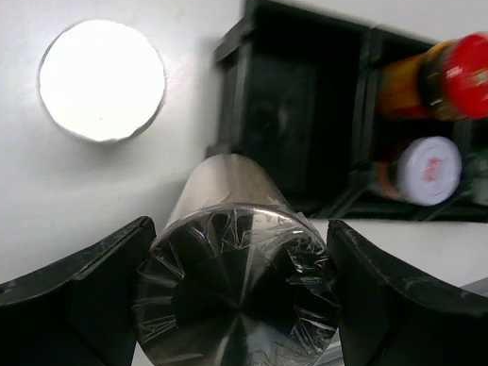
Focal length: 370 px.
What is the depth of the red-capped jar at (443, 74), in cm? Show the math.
Physical size: about 6.2 cm
Edge pixels: (441, 43), (446, 120)
Size in pixels = sqrt((446 - 441)^2 + (120 - 43)^2) = 77 px
Distance = focal length * physical size / size in pixels = 370 * 6.2 / 77 = 29.8 cm
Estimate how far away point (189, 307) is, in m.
0.111
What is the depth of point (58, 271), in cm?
9.0
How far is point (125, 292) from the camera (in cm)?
11.2
